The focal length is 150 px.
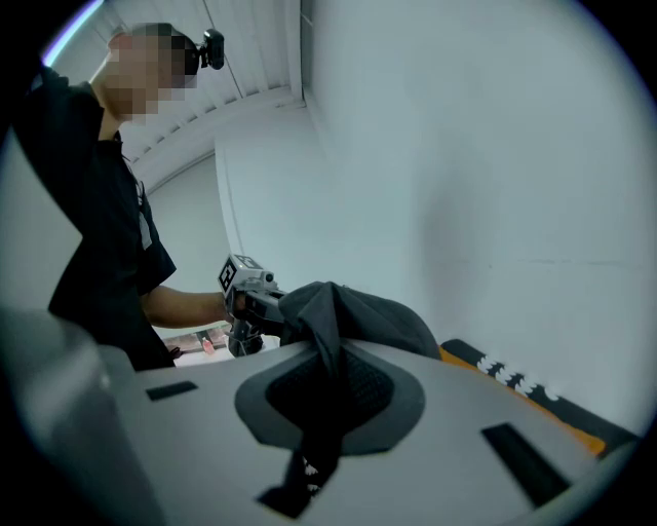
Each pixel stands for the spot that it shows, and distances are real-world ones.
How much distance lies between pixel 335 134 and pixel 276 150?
0.56 m

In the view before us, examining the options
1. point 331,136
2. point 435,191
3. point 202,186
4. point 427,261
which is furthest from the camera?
point 202,186

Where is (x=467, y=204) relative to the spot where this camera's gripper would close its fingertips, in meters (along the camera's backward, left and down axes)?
(-0.186, -0.336, -0.193)

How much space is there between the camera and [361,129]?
0.63 metres

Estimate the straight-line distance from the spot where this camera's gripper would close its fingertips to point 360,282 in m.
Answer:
1.19

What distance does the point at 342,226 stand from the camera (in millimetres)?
1230

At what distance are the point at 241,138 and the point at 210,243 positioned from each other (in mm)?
1066

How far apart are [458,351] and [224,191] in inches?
69.94

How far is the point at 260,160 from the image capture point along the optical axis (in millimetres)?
1132

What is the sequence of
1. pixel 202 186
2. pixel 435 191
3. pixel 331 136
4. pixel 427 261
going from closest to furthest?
pixel 435 191
pixel 427 261
pixel 331 136
pixel 202 186

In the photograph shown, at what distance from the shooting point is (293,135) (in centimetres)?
114.9

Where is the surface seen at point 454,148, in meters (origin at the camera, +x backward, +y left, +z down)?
(-0.268, -0.300, -0.280)

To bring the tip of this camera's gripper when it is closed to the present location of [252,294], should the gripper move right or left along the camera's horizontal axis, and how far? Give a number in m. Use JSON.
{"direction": "left", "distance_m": 0.132}

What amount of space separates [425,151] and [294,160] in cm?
113.6

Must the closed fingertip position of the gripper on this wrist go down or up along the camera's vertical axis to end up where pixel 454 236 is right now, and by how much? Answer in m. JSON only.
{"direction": "up", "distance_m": 0.124}

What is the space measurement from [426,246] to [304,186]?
1050mm

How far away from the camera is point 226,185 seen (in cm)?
110.8

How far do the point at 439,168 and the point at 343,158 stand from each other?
31.00 inches

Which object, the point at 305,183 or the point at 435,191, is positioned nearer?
the point at 435,191

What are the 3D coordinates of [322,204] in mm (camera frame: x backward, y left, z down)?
(-1207, 76, -465)

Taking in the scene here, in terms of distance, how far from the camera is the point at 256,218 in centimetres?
115.5

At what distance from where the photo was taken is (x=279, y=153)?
1.15 metres

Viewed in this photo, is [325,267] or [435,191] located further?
[325,267]

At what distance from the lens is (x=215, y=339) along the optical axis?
51.20 inches

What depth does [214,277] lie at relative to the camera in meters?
1.31

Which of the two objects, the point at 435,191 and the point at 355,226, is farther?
the point at 355,226

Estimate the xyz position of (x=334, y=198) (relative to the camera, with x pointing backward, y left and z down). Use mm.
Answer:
(-1214, -15, -521)
